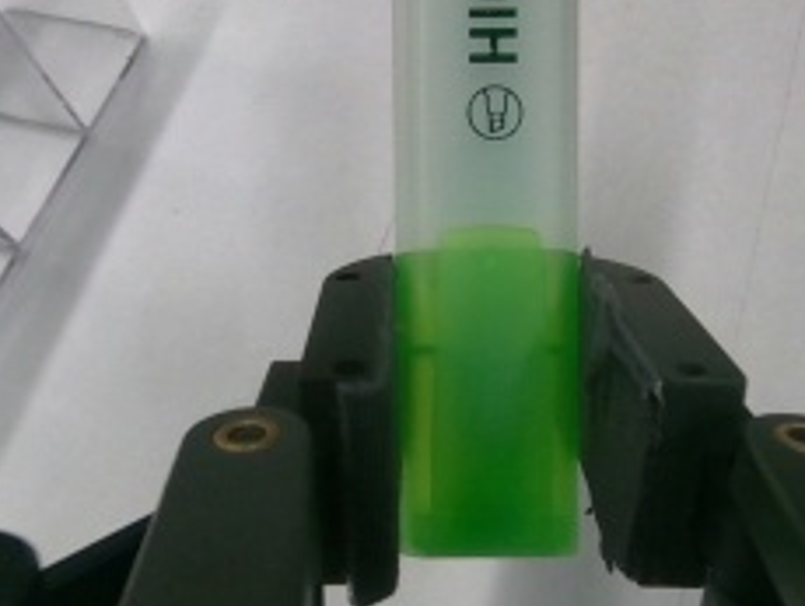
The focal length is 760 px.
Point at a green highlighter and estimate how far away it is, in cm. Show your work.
Location: (488, 26)
Edge pixels: (397, 266), (575, 266)
Apparent size = 575 - 397 = 178 px
Physical size: about 2.1 cm
Depth = focal length * physical size / apparent size = 760 * 2.1 / 178 = 9.0 cm
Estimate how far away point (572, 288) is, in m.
0.090
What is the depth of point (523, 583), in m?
0.164
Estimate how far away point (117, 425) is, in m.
0.189
